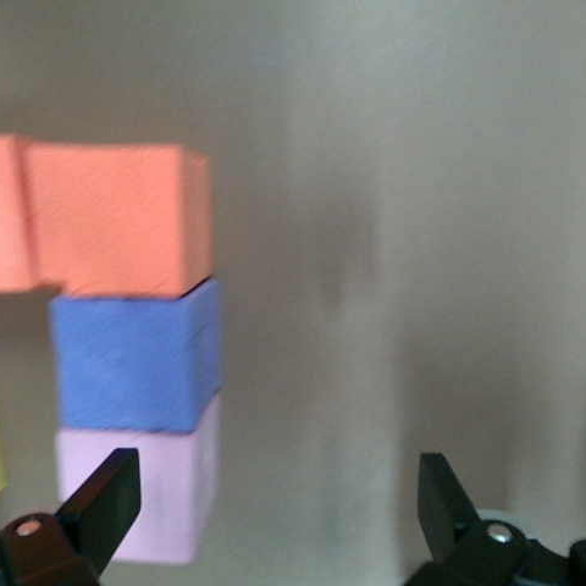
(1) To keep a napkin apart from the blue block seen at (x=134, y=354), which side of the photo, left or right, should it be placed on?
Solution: right
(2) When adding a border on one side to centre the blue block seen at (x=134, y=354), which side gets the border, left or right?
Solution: left
